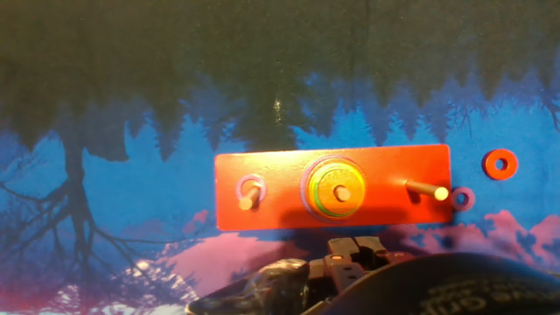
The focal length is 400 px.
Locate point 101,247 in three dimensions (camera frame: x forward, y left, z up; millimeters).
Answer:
(312, 144, -68)

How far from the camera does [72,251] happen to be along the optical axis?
0.312m

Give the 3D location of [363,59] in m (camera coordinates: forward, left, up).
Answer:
(0.312, -0.061, 0.079)

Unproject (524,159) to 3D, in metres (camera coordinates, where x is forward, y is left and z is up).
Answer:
(0.313, -0.188, 0.000)

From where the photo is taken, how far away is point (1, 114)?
1.021ft

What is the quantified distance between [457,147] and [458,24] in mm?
96

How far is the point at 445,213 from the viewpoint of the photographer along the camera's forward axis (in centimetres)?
30.4

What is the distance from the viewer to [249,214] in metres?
0.304

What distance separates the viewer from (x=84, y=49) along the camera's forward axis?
1.020ft

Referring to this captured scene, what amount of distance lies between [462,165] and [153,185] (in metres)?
0.243

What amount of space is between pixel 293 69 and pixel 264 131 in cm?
5.4

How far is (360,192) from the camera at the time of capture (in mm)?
268

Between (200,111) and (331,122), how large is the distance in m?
0.103

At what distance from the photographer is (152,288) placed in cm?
31.2

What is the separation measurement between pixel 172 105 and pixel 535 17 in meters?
0.293

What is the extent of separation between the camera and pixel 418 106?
31.2cm

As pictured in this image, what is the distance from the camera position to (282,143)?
0.313 m

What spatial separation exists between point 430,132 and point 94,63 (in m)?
0.269
